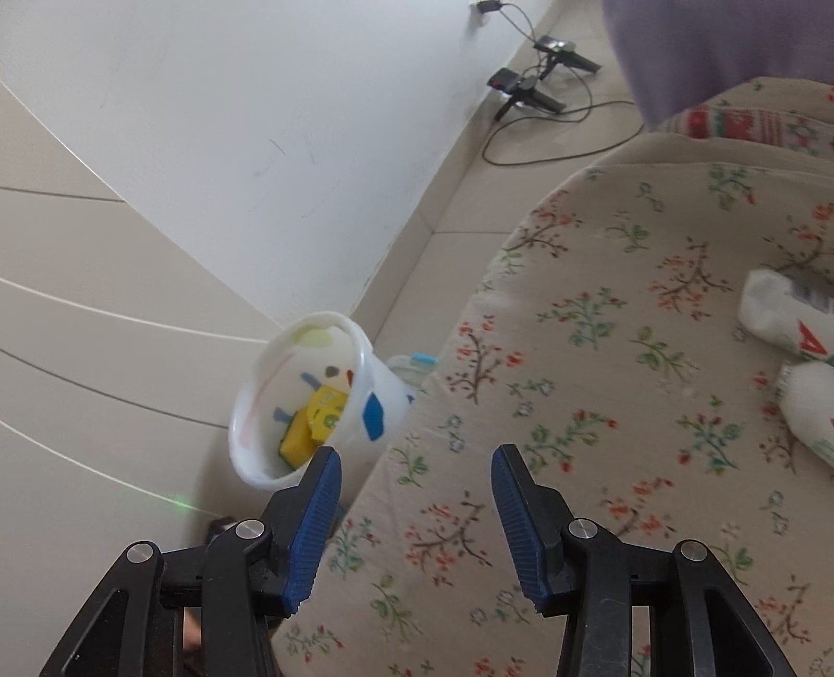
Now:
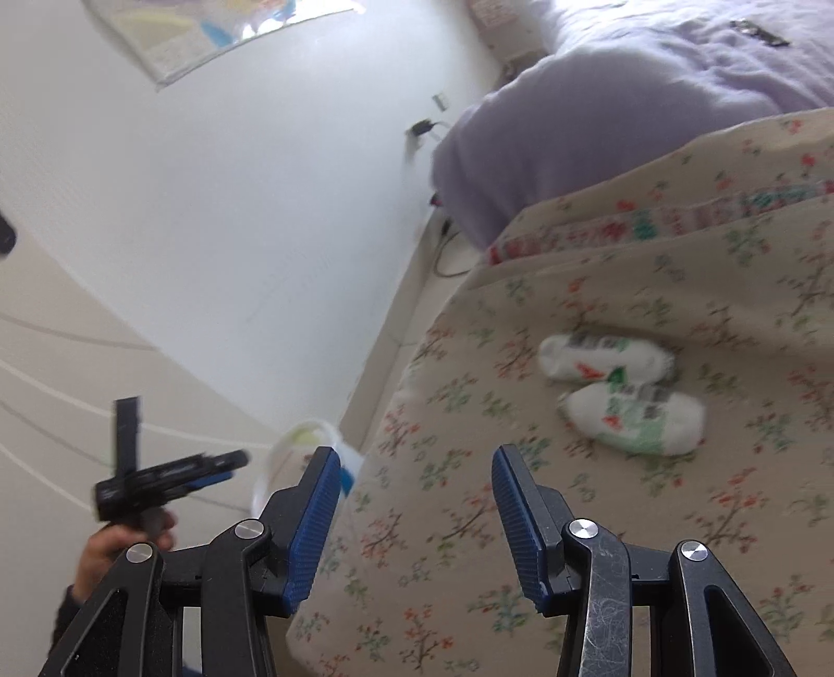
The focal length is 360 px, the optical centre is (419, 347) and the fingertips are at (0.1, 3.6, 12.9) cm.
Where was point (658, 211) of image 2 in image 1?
out of view
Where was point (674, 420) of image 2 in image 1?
out of view
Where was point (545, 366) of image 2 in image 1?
[749, 313]
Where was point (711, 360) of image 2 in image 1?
out of view
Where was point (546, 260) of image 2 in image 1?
[791, 160]
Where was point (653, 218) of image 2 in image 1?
out of view
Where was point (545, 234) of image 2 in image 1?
[797, 123]
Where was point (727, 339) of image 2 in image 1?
out of view
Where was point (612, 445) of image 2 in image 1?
[824, 459]
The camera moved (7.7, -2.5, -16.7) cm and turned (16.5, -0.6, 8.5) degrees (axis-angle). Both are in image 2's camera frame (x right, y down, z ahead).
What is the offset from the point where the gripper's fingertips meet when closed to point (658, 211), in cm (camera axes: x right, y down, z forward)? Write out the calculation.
Same point in image 1: out of view, so can't triangulate
Depth by eye ≈ 19.5 cm
Right of the camera ≈ 16.5 cm
Down from the camera ≈ -9.4 cm
Offset = (right, down, depth) - fingertips = (16.5, -9.4, 19.5) - (0.1, 3.6, 12.9) = (16.4, -13.0, 6.6) cm
Between the fingers? no
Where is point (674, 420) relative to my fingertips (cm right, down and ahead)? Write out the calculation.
Same point in image 1: out of view, so can't triangulate
Depth by eye ≈ 20.8 cm
Right of the camera ≈ 18.4 cm
Down from the camera ≈ 5.2 cm
Offset = (right, down, depth) - fingertips = (18.4, 5.2, 20.8) - (0.1, 3.6, 12.9) = (18.3, 1.6, 7.9) cm
Between the fingers? no
